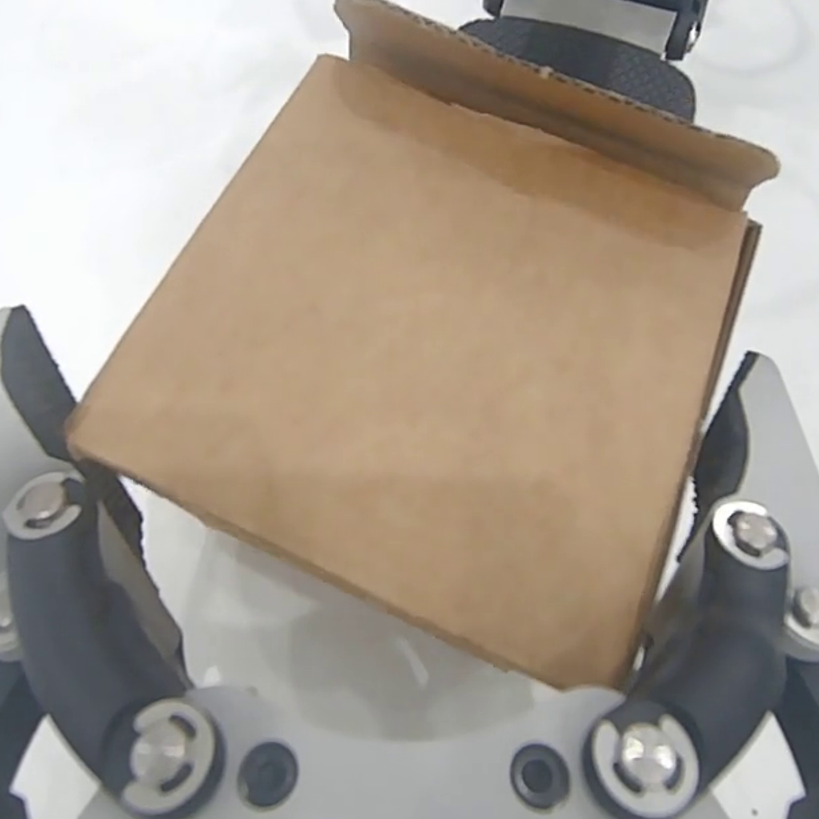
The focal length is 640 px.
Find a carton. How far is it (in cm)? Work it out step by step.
Position in the image: (424, 370)
Endpoints: (193, 235), (699, 433)
Size in the image = √((699 − 193)² + (433 − 235)²) = 543 px
Actual size ≈ 8.4 cm
Distance = focal length × actual size ÷ size in the image = 640 × 8.4 ÷ 543 = 9.9 cm
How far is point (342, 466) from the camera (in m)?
0.09
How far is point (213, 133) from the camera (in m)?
0.22
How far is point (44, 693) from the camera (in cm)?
6.5
